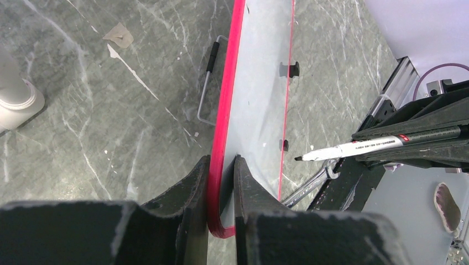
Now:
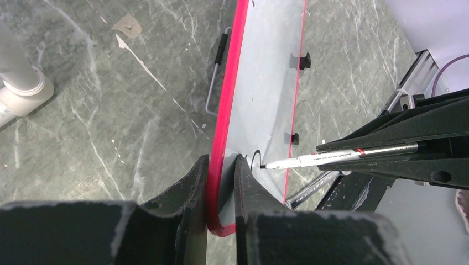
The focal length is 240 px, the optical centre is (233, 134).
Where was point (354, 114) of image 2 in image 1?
[341, 119]
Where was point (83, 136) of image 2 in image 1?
[75, 148]
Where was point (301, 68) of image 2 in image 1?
[290, 76]
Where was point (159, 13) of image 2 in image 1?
[150, 22]
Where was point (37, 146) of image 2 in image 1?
[28, 158]
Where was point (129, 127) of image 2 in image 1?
[121, 138]
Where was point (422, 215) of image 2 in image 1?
[404, 215]
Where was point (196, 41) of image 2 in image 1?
[188, 50]
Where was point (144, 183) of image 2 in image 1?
[138, 192]
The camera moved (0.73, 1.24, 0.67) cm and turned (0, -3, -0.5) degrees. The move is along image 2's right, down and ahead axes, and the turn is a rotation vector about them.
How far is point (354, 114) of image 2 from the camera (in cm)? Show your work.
Same point in image 1: (341, 119)
Lens distortion: small
With the camera's turn undone = (341, 119) rotated by (0, 3, 0.5) degrees = (357, 120)
Shift in y = 120 - 114 = 6 px, too small to triangulate
Depth ≈ 51.7 cm
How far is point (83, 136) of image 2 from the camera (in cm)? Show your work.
Same point in image 1: (75, 148)
Lens distortion: small
With the camera's turn undone = (75, 148) rotated by (0, 3, 0.5) degrees = (92, 146)
Shift in y = 146 - 136 = 10 px
Pixels from centre = 146 - 134 = 12 px
Depth = (focal length × move down - pixels from centre × move ahead) / shift = (240 × 1.24 - 12 × 0.67) / 10 = (297.6 - 8.04) / 10 = 289.56 / 10 = 29.0 cm
